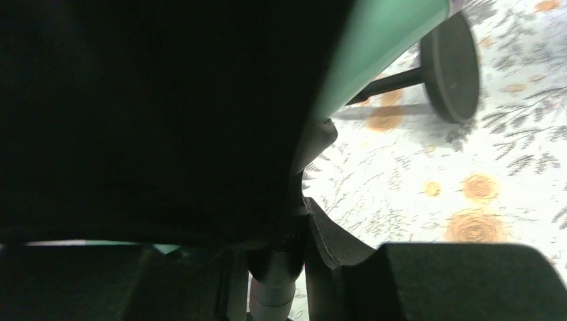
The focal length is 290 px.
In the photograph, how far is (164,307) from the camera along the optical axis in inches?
1.49

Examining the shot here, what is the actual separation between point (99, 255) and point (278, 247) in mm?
75

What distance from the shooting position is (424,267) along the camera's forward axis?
0.107 feet

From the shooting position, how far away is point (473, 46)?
0.952 feet

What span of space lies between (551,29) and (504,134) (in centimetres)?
14.4

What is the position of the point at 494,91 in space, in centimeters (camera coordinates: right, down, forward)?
(21.7, -7.4, 29.4)

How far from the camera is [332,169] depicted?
356mm

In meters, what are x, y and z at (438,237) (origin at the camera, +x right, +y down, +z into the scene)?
(0.130, 0.062, 0.242)

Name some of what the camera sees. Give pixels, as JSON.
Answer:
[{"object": "mint microphone", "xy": [380, 40]}]

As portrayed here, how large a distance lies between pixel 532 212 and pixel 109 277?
0.279 m

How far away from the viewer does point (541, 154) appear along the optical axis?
9.29 inches

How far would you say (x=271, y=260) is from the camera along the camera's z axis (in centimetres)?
10.7

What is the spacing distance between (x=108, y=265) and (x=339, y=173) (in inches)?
12.83

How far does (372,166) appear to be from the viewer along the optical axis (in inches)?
12.83

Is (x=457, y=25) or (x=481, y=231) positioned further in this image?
(x=457, y=25)

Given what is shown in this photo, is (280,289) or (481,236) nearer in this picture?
(280,289)

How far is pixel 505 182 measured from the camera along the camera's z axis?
0.238 metres
